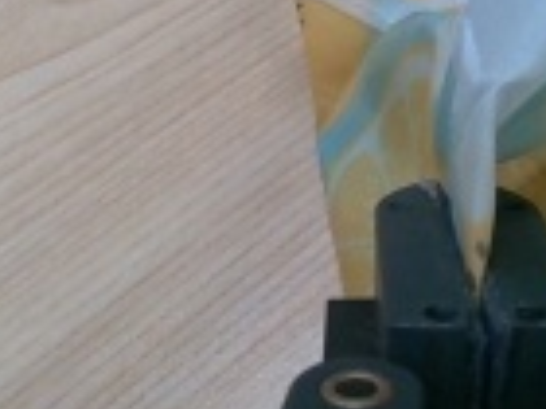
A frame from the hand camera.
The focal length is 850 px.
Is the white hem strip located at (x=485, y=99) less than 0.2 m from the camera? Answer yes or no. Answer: Yes.
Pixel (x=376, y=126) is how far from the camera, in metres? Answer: 0.122 m.
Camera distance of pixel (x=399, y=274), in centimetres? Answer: 8.5 cm.
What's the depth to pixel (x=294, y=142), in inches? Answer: 5.7 in.
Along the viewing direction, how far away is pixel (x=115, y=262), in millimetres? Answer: 146 mm.
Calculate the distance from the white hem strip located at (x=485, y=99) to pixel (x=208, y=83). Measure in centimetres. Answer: 7.6 cm.
